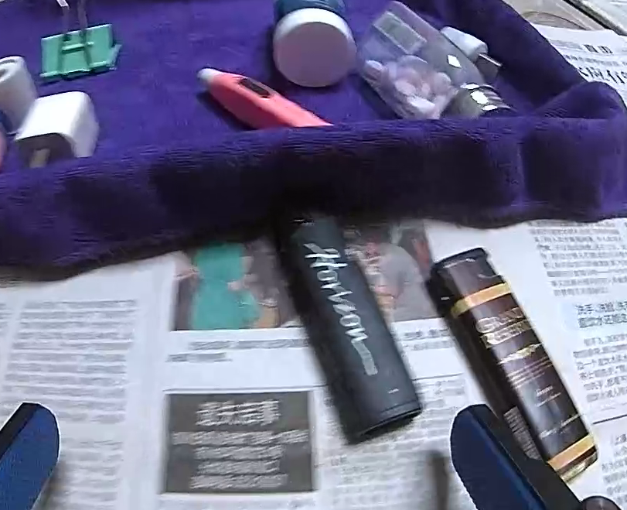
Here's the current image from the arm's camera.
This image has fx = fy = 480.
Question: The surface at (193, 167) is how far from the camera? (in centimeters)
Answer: 13.8 centimeters.

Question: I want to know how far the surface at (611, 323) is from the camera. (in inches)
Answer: 5.9 inches.

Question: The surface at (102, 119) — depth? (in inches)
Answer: 7.8 inches.

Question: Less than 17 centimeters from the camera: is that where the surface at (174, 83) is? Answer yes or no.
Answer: No.

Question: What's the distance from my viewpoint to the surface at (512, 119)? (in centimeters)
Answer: 15.4 centimeters.

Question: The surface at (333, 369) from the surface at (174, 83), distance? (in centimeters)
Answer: 15.9 centimeters.

